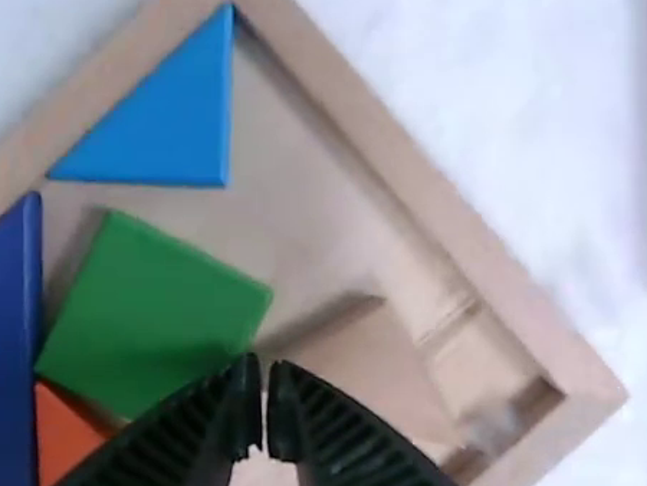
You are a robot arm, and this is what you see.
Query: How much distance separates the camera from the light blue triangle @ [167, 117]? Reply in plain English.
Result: It's roughly 12.6 centimetres from the lens.
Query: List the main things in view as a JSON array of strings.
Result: ["wooden tray", "bright blue triangle", "green square piece", "dark blue piece", "orange piece", "wood-colored block", "black gripper fingers", "white surface"]
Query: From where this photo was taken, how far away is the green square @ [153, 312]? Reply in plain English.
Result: That's 12.7 centimetres.
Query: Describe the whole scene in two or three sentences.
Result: A wooden tray with a raised rim sits on a white surface and holds several colored flat pieces, like a shape puzzle. Bright blue, green, dark blue and orange pieces are visible, along with a plain wood-colored block. Black ridged gripper fingers reach in from the bottom of the view.
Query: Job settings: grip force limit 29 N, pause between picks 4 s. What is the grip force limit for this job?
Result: The grip force limit is 29 N.
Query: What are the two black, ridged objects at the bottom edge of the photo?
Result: They are the fingers of a gripper.
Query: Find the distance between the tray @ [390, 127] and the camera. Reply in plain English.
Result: 13.4 centimetres, roughly.
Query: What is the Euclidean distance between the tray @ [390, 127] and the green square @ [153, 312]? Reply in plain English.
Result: I get 6.1 centimetres.
